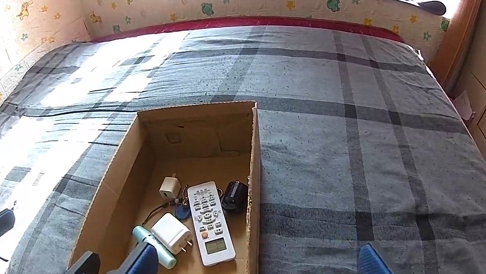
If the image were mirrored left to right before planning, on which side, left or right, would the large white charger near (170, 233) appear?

right

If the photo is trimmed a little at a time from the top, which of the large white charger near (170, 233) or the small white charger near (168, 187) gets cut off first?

the small white charger

